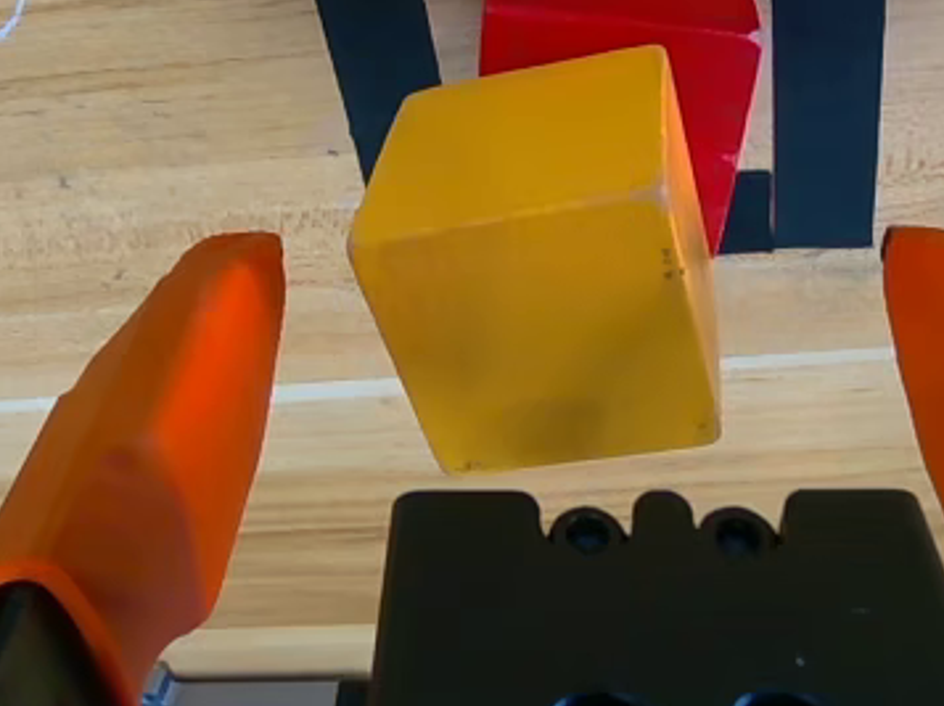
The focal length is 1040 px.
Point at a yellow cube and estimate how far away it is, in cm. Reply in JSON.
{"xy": [530, 252], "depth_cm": 11.9}
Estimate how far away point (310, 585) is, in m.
0.284
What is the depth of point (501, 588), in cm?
7.5
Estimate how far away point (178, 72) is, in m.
0.199
